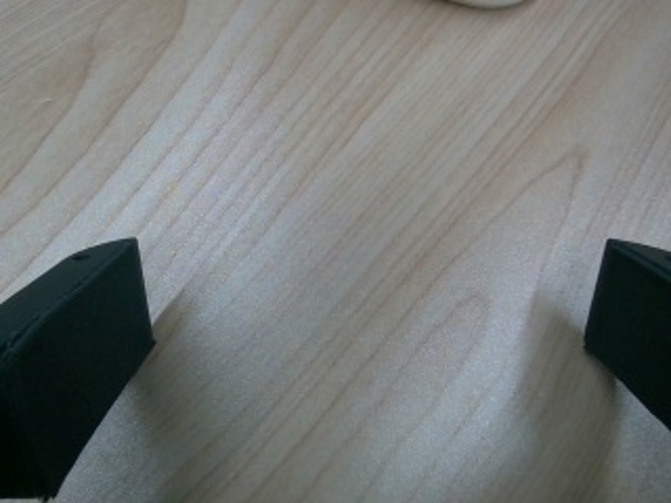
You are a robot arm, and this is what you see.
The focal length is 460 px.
Operator: Am I right that pixel x=284, y=374 is closer to the camera than pixel x=210, y=74, or not? Answer yes or no.
Robot: yes
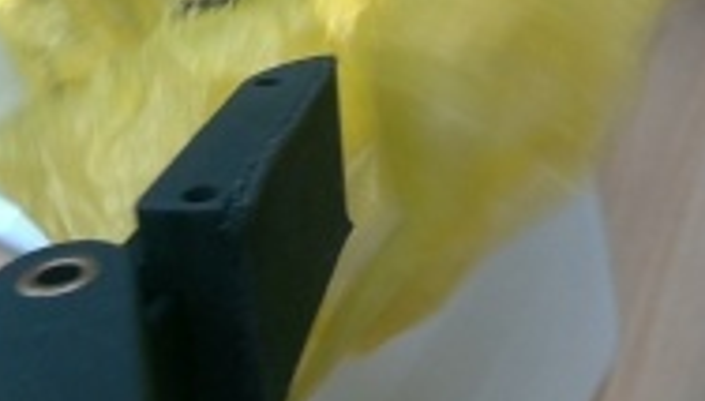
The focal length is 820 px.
Operator: Am I right that pixel x=358, y=279 is closer to the camera than pixel x=650, y=335, or not? Answer yes or no.
Robot: yes
